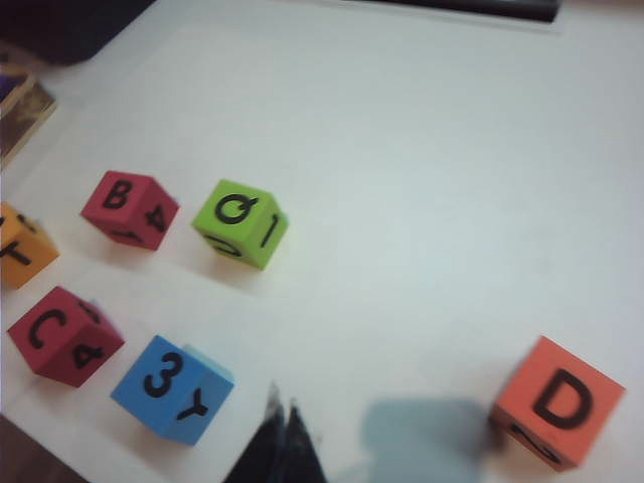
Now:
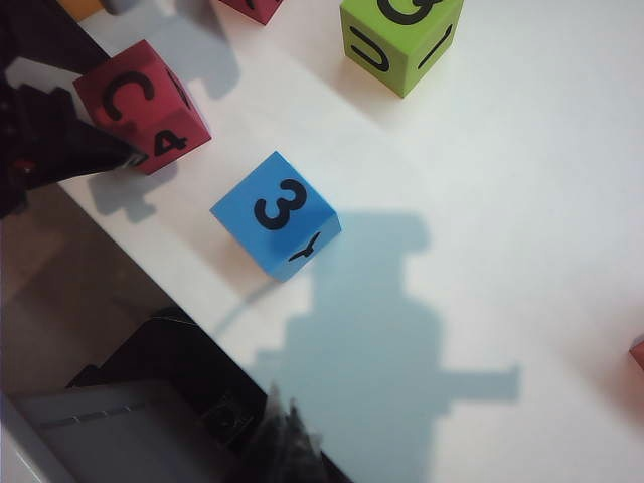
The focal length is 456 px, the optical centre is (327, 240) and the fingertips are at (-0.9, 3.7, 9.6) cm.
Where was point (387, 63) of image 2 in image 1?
[238, 250]
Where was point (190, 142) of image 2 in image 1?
[106, 350]
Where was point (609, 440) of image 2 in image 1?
out of view
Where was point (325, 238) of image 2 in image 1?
[217, 395]
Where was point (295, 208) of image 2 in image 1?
[174, 374]
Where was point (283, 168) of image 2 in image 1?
[163, 346]
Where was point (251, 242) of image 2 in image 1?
[143, 412]
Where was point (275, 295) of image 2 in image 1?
[186, 462]
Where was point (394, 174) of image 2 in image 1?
[267, 326]
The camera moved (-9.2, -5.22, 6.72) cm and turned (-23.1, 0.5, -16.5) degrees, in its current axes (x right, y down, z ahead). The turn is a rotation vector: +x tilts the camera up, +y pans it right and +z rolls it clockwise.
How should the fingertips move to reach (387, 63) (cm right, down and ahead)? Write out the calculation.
In image 1: (238, 250)
Lens distortion: small
Corrected for the turn = (238, 250) rotated by (23.1, -0.5, 16.5) degrees = (255, 30)
Disparity in x = 255 - 387 = -132 px
Pixels from centre = 255 - 327 = -72 px
Depth = (focal length * move right - pixels from centre * move ahead) / disparity = (456 * (-9.2) - (-72) * 6.72) / (-132) = (-4195.2 - (-483.84)) / (-132) = -3711.36 / (-132) = 28.1 cm
Right of the camera = (x - centre x) * depth / focal length = (387 - 327) * 28.1 / 456 = 3.7 cm
Down from the camera = (y - centre y) * depth / focal length = (63 - 240) * 28.1 / 456 = -10.9 cm
Offset = (right, down, depth) - fingertips = (3.7, -10.9, 28.1) - (-0.9, 3.7, 9.6) = (4.6, -14.6, 18.5) cm
Between the fingers? no
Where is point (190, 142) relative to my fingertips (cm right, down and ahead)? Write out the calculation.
In image 1: (106, 350)
Lens distortion: small
Corrected for the turn = (106, 350) rotated by (23.1, -0.5, 16.5) degrees = (102, 96)
Disparity in x = 102 - 190 = -88 px
Pixels from centre = 102 - 327 = -225 px
Depth = (focal length * move right - pixels from centre * move ahead) / disparity = (456 * (-9.2) - (-225) * 6.72) / (-88) = (-4195.2 - (-1512)) / (-88) = -2683.2 / (-88) = 30.5 cm
Right of the camera = (x - centre x) * depth / focal length = (190 - 327) * 30.5 / 456 = -9.2 cm
Down from the camera = (y - centre y) * depth / focal length = (142 - 240) * 30.5 / 456 = -6.6 cm
Offset = (right, down, depth) - fingertips = (-9.2, -6.6, 30.5) - (-0.9, 3.7, 9.6) = (-8.3, -10.3, 20.9) cm
Between the fingers? no
